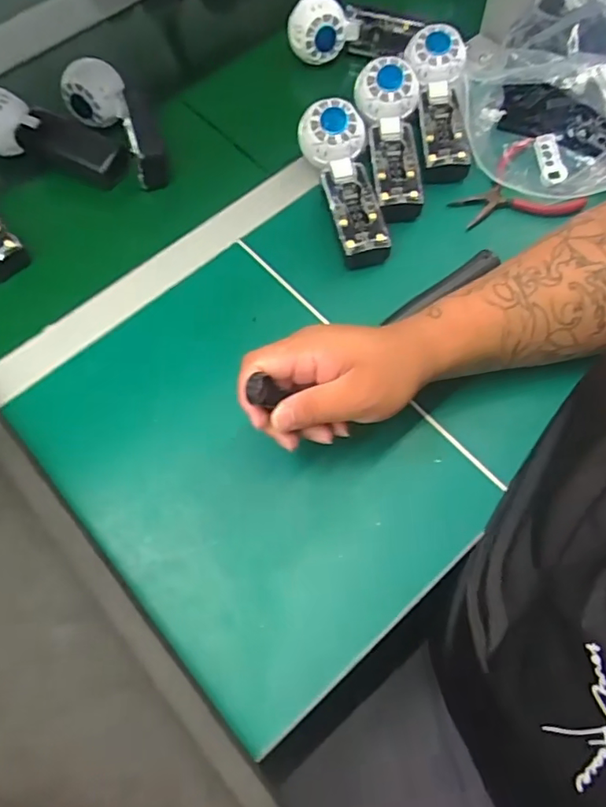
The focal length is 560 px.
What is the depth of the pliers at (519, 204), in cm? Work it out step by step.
Opposite edges: (452, 207), (529, 138)
Real span across the view ≈ 10.3 cm
Apparent span = √((529 - 452)² + (207 - 138)²) = 103 px
Depth = focal length × real span / apparent span = 560 × 10.3 / 103 = 56.0 cm
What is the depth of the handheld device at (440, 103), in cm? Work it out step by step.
Opposite edges: (433, 23), (440, 183)
Real span across the view ≈ 16.4 cm
Apparent span = √((440 - 433)² + (183 - 23)²) = 160 px
Depth = focal length × real span / apparent span = 560 × 16.4 / 160 = 57.4 cm
